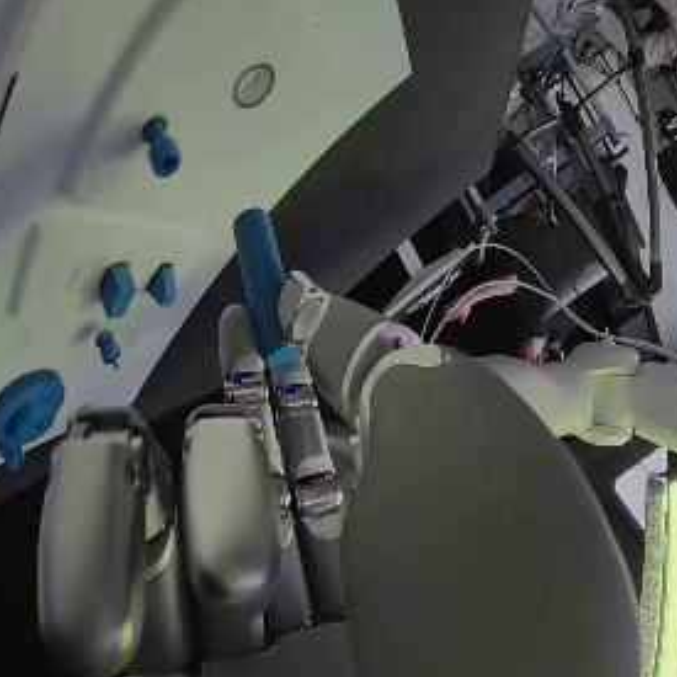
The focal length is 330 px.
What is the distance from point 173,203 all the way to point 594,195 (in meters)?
0.726

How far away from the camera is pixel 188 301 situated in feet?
0.935

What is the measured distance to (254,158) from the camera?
0.203m

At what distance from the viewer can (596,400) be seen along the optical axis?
0.345 meters

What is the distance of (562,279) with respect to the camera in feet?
4.504

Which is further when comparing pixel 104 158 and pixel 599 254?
pixel 599 254

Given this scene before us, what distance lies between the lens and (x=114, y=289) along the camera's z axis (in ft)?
0.576

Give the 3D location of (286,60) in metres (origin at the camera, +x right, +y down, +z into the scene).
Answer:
(-0.029, -0.118, 0.155)

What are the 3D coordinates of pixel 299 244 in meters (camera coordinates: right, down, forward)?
(-0.044, -0.084, 0.368)

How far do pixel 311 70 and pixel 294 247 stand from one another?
0.657 feet

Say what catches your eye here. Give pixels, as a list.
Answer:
- blue peg (257,257)

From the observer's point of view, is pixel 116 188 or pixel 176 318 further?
pixel 176 318

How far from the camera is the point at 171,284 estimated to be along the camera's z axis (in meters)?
0.217

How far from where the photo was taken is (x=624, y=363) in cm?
33.2

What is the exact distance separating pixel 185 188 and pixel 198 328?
185mm

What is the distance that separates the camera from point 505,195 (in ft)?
4.110

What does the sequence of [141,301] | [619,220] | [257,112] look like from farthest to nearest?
[619,220]
[141,301]
[257,112]

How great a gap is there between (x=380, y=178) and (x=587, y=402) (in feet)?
1.100
